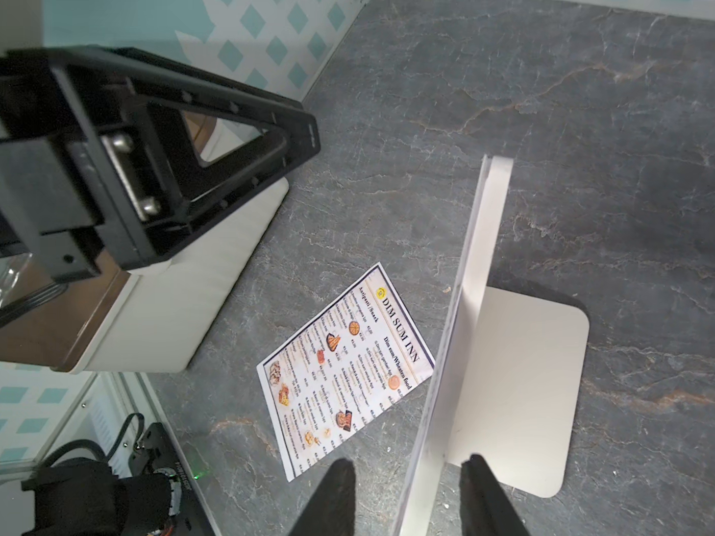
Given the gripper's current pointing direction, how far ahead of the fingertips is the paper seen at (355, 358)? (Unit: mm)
The remaining forward travel before the fingers are even with the paper seen at (355, 358) is 252 mm.
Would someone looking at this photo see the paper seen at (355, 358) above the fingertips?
Yes.
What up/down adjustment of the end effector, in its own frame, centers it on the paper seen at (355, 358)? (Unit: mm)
For the arm to point straight at the paper seen at (355, 358), its up/down shift in the gripper frame is 149 mm down.
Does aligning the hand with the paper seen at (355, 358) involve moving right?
No
